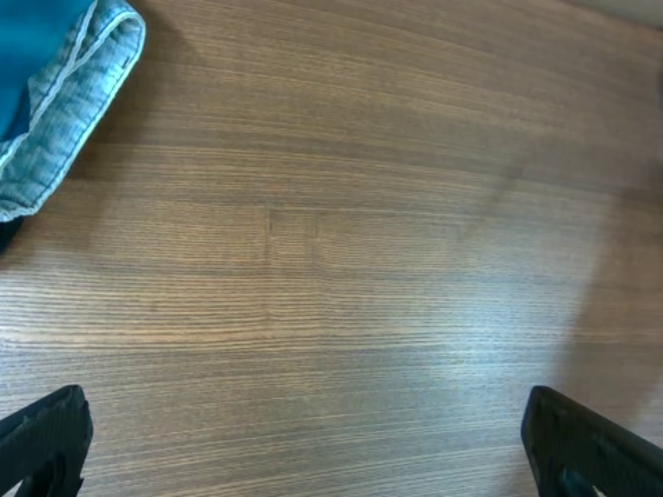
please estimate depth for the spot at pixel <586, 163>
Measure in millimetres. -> 471
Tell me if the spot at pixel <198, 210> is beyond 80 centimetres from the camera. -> No
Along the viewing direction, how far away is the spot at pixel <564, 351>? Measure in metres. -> 0.405
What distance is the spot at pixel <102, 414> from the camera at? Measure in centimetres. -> 26.1
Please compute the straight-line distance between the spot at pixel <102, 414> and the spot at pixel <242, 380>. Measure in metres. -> 0.086
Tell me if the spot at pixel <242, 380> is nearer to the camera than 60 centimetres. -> Yes
